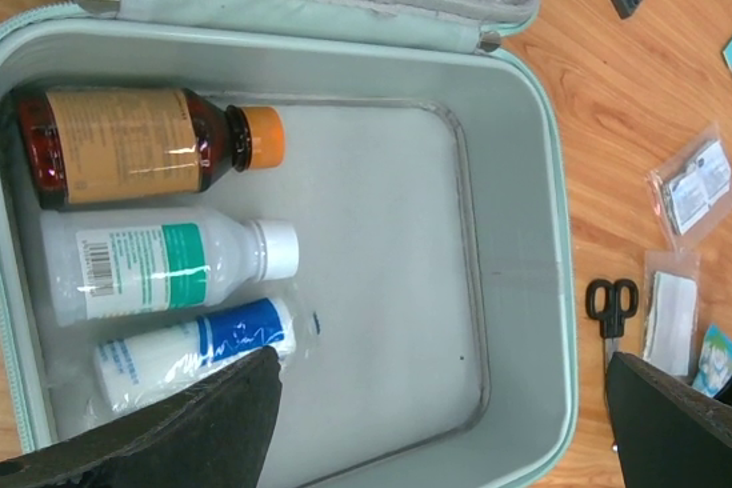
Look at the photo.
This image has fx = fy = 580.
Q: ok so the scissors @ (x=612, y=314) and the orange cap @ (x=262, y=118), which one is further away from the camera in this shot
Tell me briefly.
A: the scissors
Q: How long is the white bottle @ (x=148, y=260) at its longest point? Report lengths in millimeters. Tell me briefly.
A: 97 mm.
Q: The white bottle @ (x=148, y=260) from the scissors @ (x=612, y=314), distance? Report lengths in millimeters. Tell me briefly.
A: 349 mm or so.
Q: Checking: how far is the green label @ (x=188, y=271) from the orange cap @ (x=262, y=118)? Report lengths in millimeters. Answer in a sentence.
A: It comes to 77 mm.
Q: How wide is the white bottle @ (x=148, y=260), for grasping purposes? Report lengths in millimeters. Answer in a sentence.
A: I'd say 40 mm.
